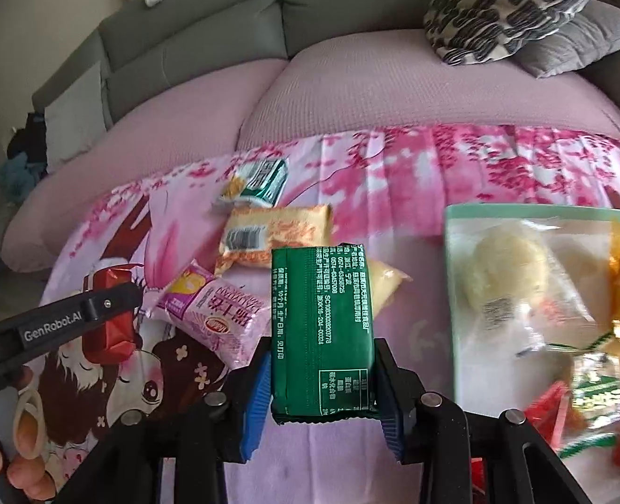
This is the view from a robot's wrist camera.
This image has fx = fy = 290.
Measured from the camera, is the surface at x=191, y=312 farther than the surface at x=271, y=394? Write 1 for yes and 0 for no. 1
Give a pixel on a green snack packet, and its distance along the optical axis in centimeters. x=321, y=327, 11 centimetres
